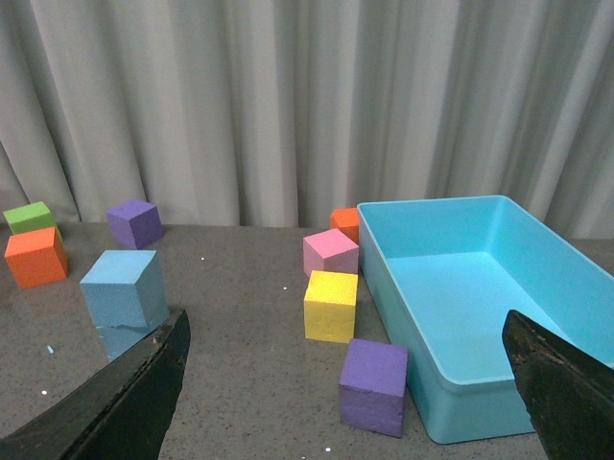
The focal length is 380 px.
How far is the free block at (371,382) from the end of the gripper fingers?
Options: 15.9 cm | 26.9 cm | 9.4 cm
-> 26.9 cm
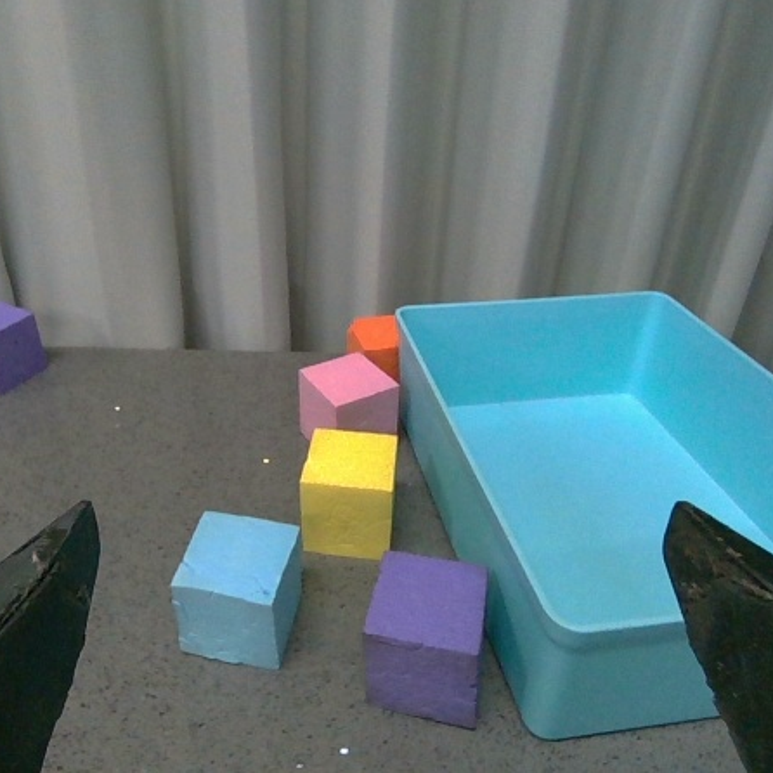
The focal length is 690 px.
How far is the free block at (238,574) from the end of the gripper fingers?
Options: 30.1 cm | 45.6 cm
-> 30.1 cm
